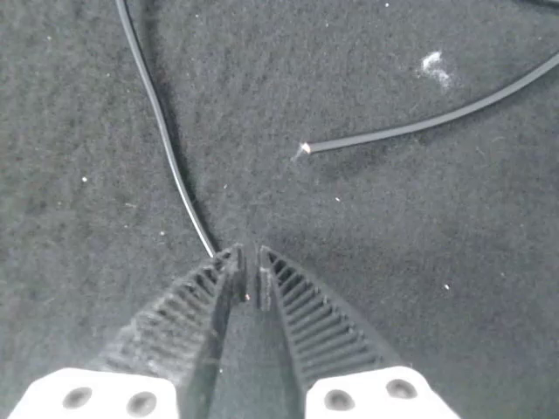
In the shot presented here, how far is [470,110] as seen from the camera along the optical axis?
5.28 inches

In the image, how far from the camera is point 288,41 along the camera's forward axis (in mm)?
138

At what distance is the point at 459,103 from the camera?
0.135 meters

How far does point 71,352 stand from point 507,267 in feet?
0.480

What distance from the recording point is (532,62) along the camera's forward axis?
135 mm

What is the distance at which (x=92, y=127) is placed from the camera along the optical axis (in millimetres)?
138

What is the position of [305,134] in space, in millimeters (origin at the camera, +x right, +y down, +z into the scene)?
(10, -24, 135)

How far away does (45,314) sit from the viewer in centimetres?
13.4

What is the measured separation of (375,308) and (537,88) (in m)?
0.093

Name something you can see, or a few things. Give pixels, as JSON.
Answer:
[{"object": "thin black wire", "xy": [162, 131]}]

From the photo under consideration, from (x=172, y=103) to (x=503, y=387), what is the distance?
14.3 centimetres

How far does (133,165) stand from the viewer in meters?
0.137

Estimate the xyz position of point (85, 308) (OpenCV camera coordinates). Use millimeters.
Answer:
(-64, 35, 134)

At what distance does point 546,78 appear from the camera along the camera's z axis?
13.5 cm

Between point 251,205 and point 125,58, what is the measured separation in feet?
0.225
